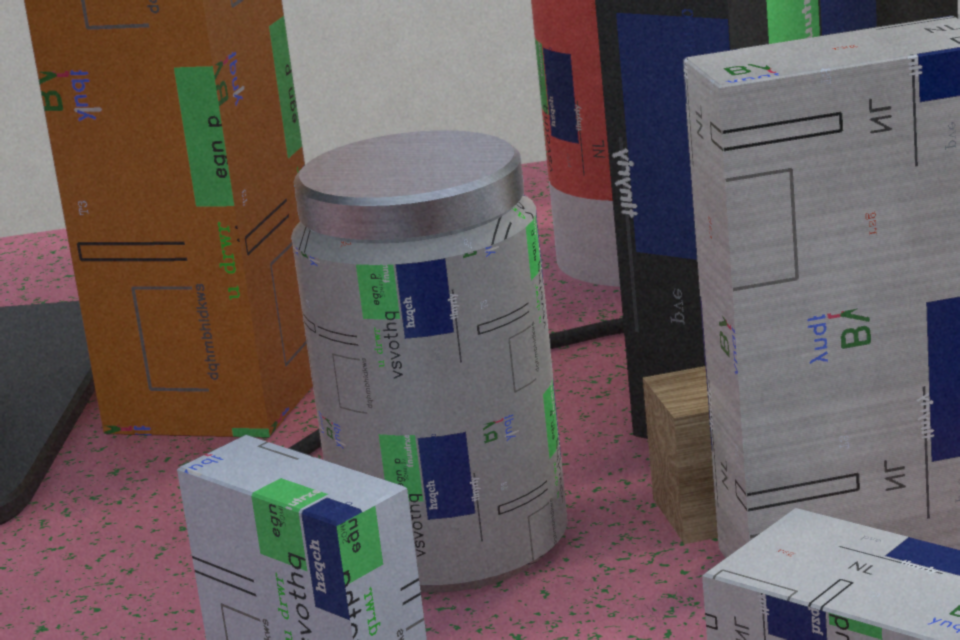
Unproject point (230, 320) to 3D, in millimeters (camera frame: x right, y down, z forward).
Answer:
(-95, 0, 827)

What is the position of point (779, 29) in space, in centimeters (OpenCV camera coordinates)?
(10.4, -10.0, 75.0)

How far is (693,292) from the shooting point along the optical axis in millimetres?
768

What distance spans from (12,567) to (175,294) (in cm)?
12.7

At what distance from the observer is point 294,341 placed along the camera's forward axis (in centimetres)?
86.6

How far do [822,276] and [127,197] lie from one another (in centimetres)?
29.2

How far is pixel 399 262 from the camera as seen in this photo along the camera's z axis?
0.663m

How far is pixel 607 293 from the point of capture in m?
0.951

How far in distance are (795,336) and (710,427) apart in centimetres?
5.8

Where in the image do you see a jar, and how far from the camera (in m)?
(435, 344), 0.673 m

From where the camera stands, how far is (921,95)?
0.637m

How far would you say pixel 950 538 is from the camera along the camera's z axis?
690 mm

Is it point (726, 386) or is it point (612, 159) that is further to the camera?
point (612, 159)

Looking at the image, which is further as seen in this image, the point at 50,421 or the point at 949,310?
the point at 50,421

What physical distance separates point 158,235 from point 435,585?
19.9cm

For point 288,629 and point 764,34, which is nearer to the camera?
point 288,629

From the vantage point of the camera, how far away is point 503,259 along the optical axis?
675 mm

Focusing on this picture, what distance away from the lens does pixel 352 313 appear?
675 mm
